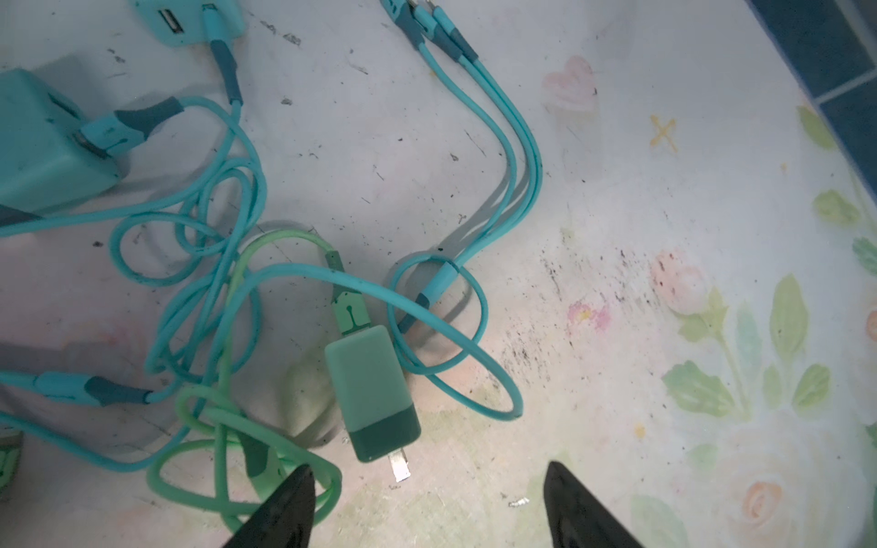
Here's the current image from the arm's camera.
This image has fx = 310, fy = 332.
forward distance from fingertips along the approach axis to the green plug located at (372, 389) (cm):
3.0
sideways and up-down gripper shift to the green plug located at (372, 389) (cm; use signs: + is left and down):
2.0, -0.6
